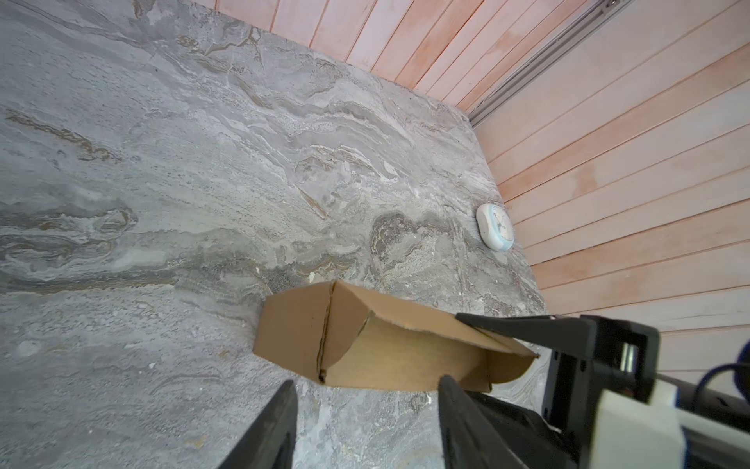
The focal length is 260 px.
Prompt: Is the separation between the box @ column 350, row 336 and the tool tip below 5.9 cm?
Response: Yes

